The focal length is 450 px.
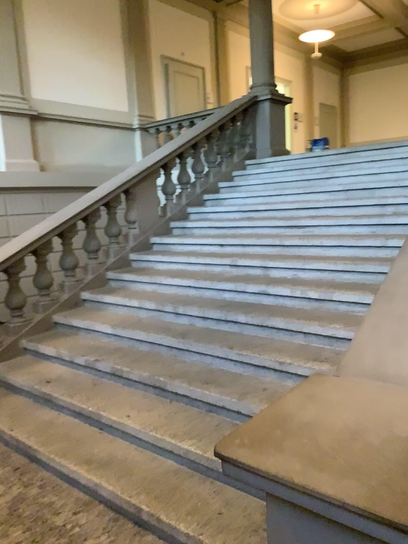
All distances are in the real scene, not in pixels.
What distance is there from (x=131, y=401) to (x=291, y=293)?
1.39m

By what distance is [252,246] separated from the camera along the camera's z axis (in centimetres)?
433

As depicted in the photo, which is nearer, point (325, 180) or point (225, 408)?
point (225, 408)

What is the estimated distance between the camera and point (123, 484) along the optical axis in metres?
2.35

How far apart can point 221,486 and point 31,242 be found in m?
2.84

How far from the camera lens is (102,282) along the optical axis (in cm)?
470

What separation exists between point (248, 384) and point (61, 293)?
239 centimetres

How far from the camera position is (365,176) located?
468 cm

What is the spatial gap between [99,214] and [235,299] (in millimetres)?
1973

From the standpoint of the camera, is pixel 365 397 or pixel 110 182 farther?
pixel 110 182

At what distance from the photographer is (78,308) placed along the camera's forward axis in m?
4.33

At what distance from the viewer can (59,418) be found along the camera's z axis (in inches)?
121

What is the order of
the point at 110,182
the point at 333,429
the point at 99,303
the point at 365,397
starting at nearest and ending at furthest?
the point at 333,429 → the point at 365,397 → the point at 99,303 → the point at 110,182

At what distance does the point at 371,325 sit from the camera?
1640mm

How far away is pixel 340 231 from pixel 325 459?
3.22 metres

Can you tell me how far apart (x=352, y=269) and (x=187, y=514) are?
2.08 metres

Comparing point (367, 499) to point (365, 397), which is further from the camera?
point (365, 397)

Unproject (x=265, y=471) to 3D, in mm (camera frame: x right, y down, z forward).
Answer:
(141, 465, 1025)

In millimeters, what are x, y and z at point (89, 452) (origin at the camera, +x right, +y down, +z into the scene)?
(-666, 1091, 2652)

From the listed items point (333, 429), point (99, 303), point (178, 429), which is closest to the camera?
point (333, 429)

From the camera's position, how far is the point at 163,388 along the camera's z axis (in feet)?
9.73

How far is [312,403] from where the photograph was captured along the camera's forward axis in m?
1.30

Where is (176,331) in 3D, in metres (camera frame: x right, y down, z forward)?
(-0.21, 0.50, 3.49)
